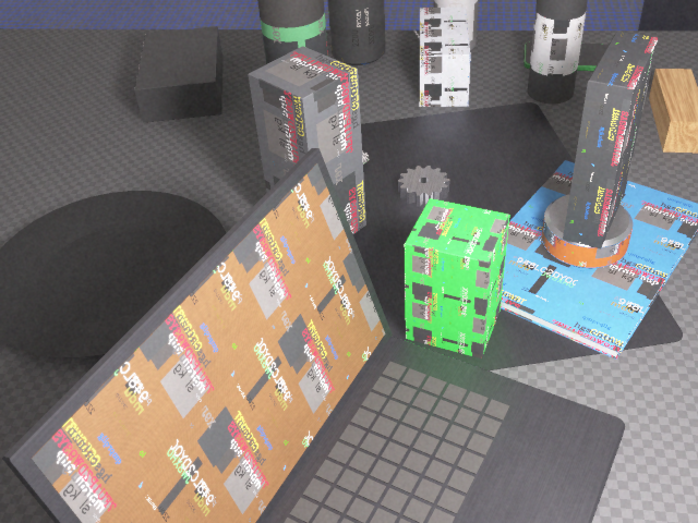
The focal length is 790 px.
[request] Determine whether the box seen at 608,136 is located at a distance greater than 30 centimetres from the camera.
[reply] Yes
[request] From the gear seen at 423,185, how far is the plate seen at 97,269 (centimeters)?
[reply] 36.4 centimetres
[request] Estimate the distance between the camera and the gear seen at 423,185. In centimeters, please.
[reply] 88.7 centimetres
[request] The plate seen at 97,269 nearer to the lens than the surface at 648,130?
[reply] Yes
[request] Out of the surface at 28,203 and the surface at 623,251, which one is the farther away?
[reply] The surface at 28,203
